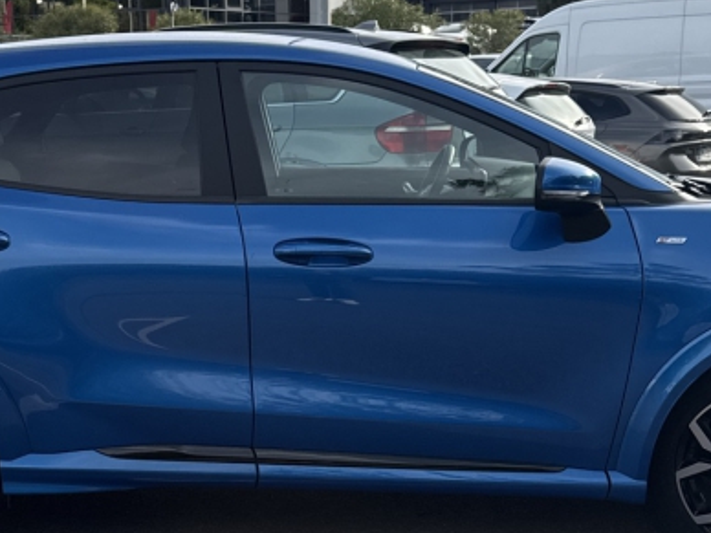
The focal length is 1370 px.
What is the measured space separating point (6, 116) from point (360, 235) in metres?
1.16

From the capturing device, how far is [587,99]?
509 inches

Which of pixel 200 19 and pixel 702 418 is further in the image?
pixel 200 19

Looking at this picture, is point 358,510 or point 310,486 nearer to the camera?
point 310,486

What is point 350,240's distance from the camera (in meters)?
3.99

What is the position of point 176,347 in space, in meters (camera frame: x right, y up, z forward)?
(-0.52, -0.24, 4.01)

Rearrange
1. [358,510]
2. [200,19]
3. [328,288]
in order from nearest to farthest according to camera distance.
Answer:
1. [328,288]
2. [358,510]
3. [200,19]

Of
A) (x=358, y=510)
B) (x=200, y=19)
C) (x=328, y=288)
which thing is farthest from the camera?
(x=200, y=19)

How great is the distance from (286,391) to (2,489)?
0.93 meters

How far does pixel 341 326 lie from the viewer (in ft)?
13.1

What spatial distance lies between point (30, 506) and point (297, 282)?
1627 mm

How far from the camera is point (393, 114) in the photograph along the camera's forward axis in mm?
4132

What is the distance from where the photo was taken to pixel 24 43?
174 inches

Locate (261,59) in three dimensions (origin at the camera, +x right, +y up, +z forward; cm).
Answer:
(-29, 63, 421)

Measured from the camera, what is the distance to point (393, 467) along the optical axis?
4.06 metres

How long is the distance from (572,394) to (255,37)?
150cm

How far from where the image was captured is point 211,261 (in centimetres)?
399

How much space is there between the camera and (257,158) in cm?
411

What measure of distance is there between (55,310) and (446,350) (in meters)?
1.14

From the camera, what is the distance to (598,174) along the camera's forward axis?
4022mm

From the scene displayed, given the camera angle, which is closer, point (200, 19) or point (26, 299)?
point (26, 299)

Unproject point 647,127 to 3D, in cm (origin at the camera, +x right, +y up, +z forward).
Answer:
(264, 125, 1257)

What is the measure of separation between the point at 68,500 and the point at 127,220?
1.45m
